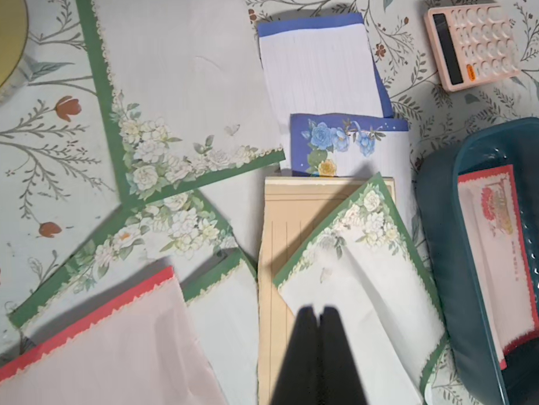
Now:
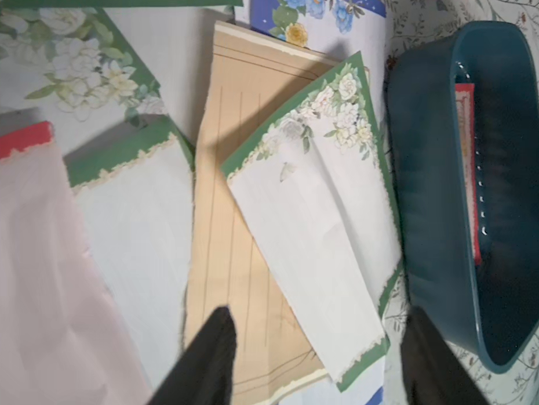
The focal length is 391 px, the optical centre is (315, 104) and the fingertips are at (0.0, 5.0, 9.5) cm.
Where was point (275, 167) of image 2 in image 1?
[316, 273]
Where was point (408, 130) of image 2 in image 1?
[435, 223]
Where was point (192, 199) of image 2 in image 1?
[257, 302]
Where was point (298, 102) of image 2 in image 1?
[330, 221]
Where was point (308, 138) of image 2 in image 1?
[340, 246]
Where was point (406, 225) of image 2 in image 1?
[444, 305]
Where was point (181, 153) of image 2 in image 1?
[248, 271]
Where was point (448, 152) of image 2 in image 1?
[461, 247]
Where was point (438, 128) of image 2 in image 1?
[454, 221]
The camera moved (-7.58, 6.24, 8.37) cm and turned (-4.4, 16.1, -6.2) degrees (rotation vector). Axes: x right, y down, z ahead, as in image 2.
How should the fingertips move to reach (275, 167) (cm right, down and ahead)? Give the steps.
Match in image 1: (316, 273)
Lens distortion: small
With the camera's turn undone = (316, 273) rotated by (4.4, -16.1, 6.2) degrees = (188, 238)
Parallax in x = 188 - 275 = -87 px
Pixels from centre = 188 - 315 = -127 px
Depth = (focal length · move right - pixels from centre · move ahead) / parallax = (391 · (-7.58) - (-127) · 8.37) / (-87) = (-2963.78 - (-1062.99)) / (-87) = -1900.79 / (-87) = 21.8 cm
Right of the camera ≈ -2.2 cm
Down from the camera ≈ 3.3 cm
From the fingertips = (right, down, depth) - fingertips = (-2.2, 3.3, 21.8) - (0.0, 5.0, 9.5) = (-2.2, -1.7, 12.3) cm
Between the fingers? no
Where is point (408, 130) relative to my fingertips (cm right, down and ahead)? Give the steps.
Match in image 1: (435, 223)
Lens distortion: small
With the camera's turn undone = (435, 223) rotated by (4.4, -16.1, 6.2) degrees = (310, 192)
Parallax in x = 310 - 408 = -98 px
Pixels from centre = 310 - 315 = -5 px
Depth = (focal length · move right - pixels from centre · move ahead) / parallax = (391 · (-7.58) - (-5) · 8.37) / (-98) = (-2963.78 - (-41.85)) / (-98) = -2921.93 / (-98) = 29.8 cm
Right of the camera ≈ 7.1 cm
Down from the camera ≈ 1.8 cm
From the fingertips = (right, down, depth) - fingertips = (7.1, 1.8, 29.8) - (0.0, 5.0, 9.5) = (7.1, -3.2, 20.3) cm
Between the fingers? no
